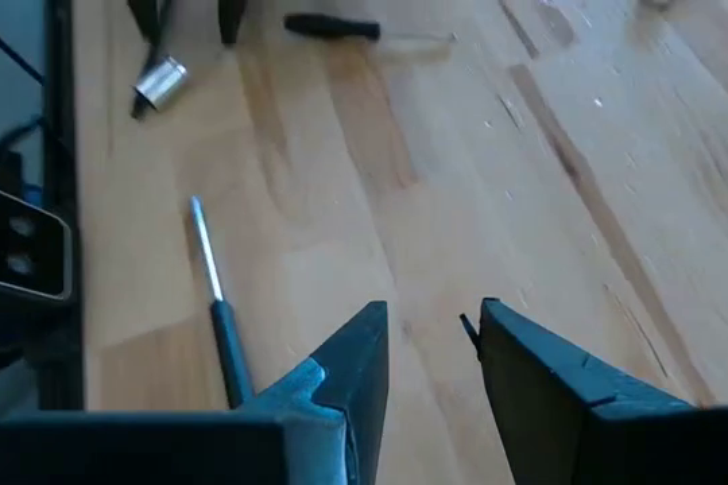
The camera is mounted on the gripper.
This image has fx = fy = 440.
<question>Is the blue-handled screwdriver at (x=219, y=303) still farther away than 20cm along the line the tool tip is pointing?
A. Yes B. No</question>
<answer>B. No</answer>
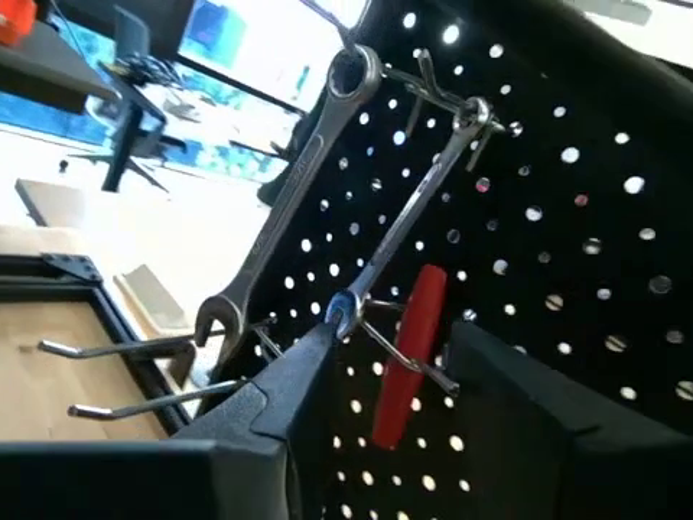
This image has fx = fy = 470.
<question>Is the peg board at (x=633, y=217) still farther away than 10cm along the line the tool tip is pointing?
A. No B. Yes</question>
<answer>A. No</answer>
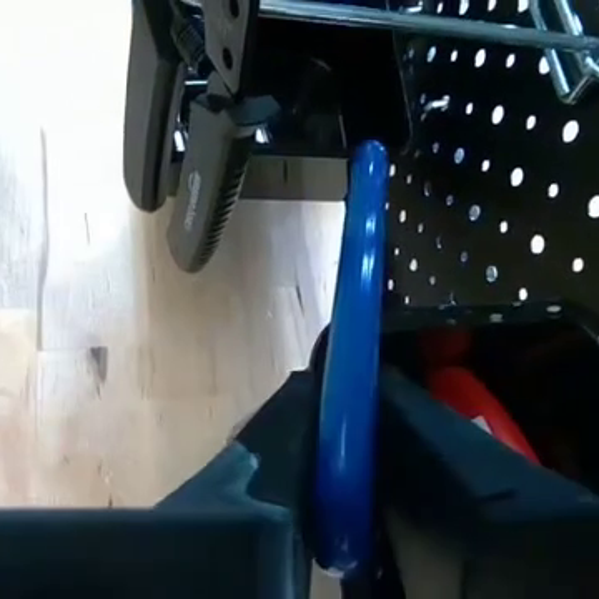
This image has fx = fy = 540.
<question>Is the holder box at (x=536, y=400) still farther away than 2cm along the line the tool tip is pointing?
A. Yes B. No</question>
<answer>A. Yes</answer>
